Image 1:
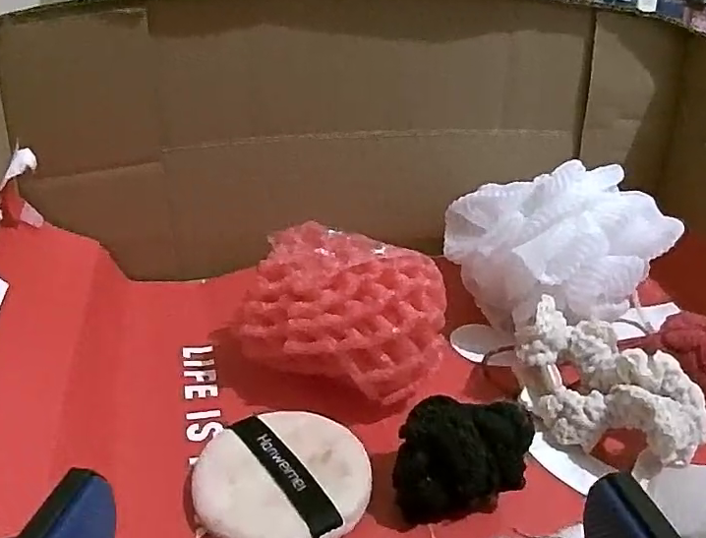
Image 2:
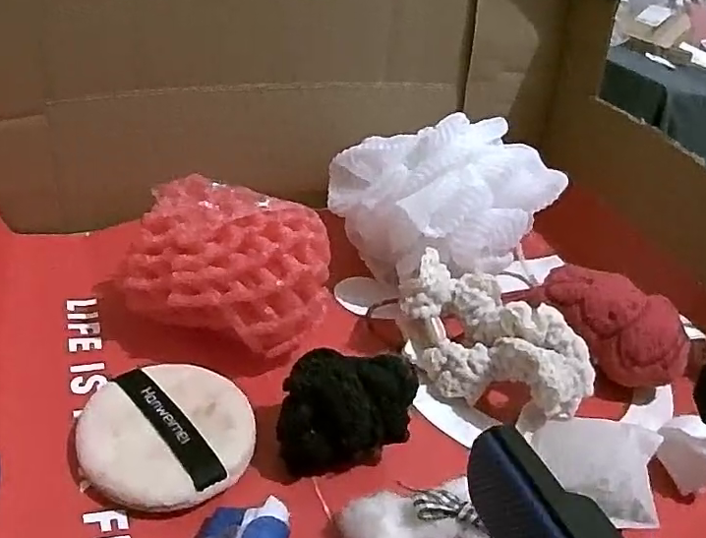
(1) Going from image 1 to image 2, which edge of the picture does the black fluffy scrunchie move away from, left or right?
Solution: right
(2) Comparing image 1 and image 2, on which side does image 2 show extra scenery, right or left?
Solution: right
